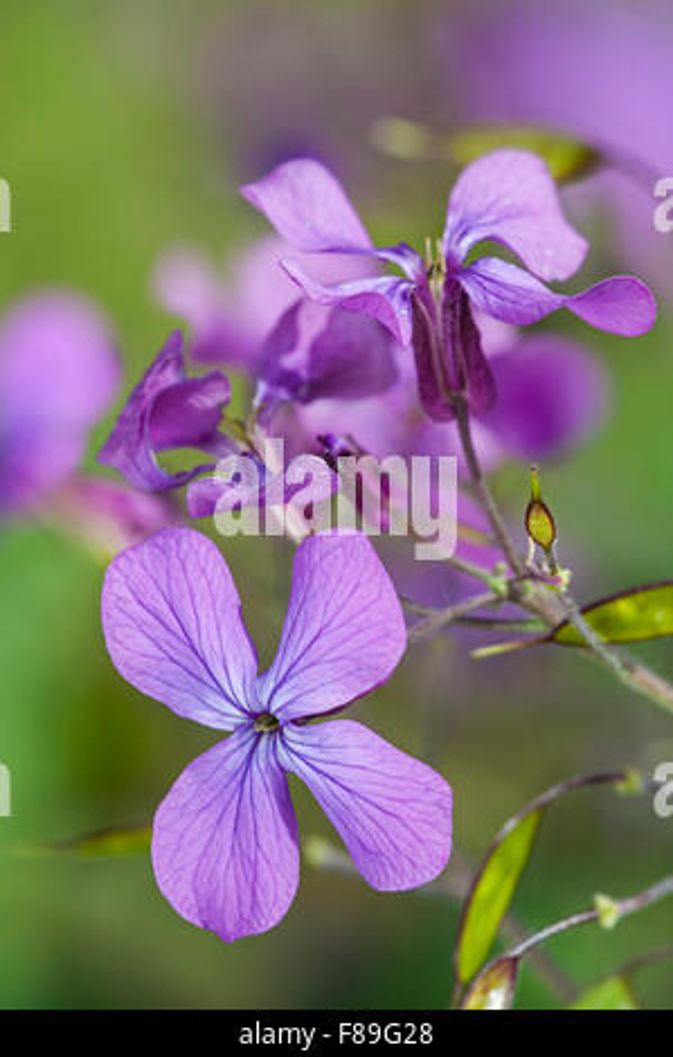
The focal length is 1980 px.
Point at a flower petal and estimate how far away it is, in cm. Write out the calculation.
Location: (228, 839)
Edge pixels: (223, 938), (237, 732)
Size in the image = √((237 − 223)² + (938 − 732)²) = 206 px
True size ≈ 1.4 cm
Distance = focal length × true size / size in the image = 1980 × 1.4 / 206 = 13.5 cm
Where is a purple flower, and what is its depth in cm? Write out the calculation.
Location: (449, 268)
Edge pixels: (241, 192), (651, 313)
Size in the image = √((651 − 241)² + (313 − 192)²) = 427 px
True size ≈ 3.0 cm
Distance = focal length × true size / size in the image = 1980 × 3.0 / 427 = 13.9 cm
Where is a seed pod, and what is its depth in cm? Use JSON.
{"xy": [541, 520], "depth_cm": 12.6}
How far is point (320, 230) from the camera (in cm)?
14.4
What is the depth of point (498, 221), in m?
0.143
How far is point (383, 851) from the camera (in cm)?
12.8
